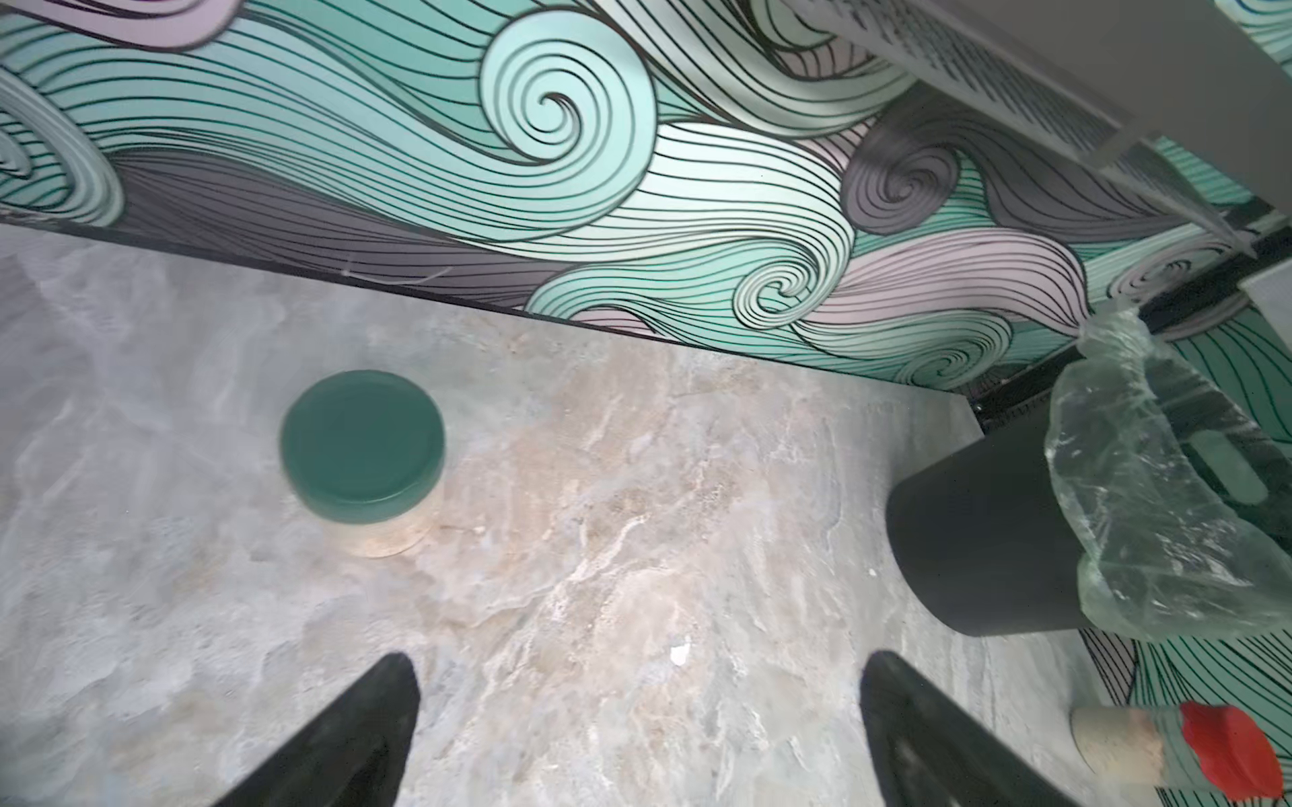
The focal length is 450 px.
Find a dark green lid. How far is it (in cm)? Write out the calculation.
Pixel: (361, 441)
Opposite edges: (362, 370), (362, 523)
Size in the image = 523 - 370 = 153 px
Actual size ~ 8.5 cm
Depth = focal length * actual size / size in the image = 450 * 8.5 / 153 = 25.0 cm
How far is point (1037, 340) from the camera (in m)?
0.623
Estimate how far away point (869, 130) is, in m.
0.373
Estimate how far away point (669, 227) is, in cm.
43.6
